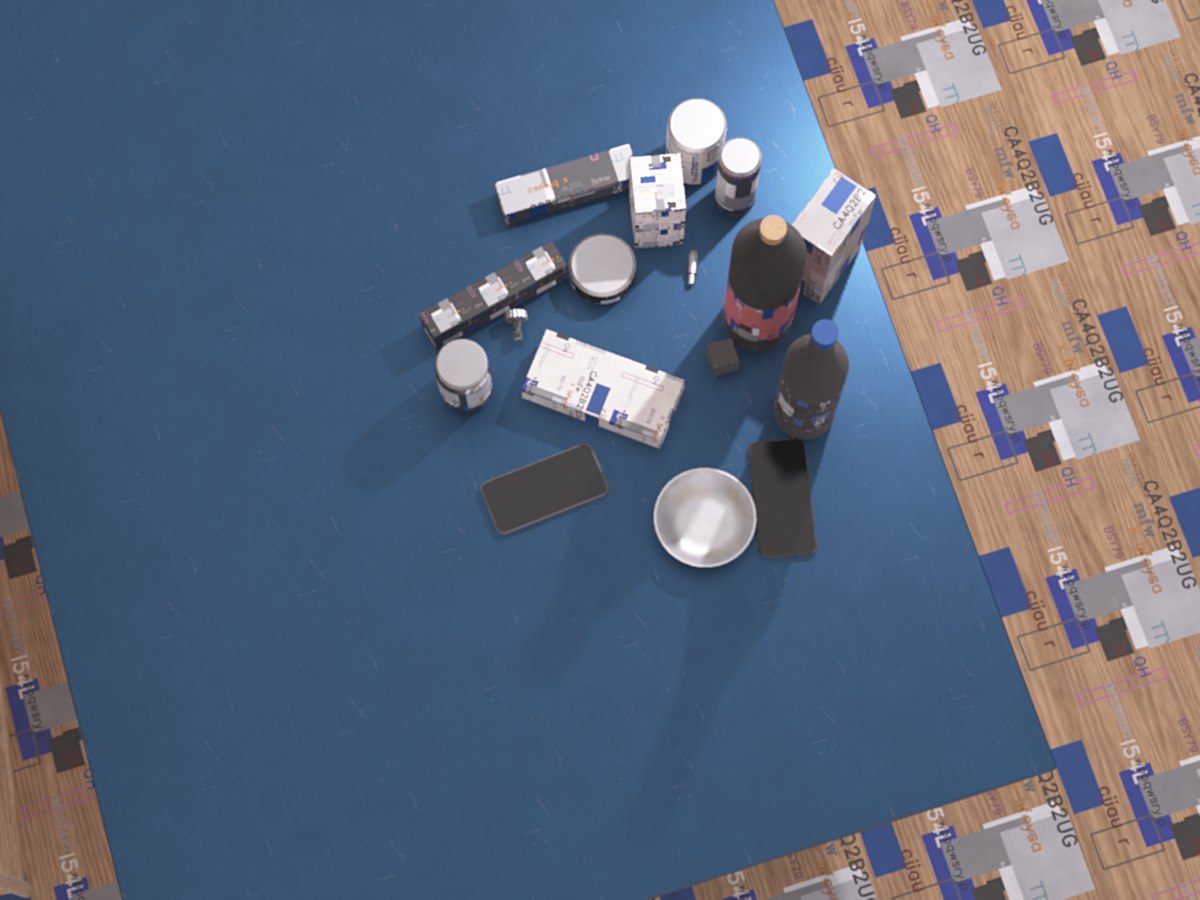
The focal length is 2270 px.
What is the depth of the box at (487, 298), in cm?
286.3
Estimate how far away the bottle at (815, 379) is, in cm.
263.6
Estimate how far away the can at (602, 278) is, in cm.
296.1
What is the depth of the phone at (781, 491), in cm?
287.1
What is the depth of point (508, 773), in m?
2.719
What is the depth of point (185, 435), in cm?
283.9
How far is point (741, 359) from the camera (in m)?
2.861
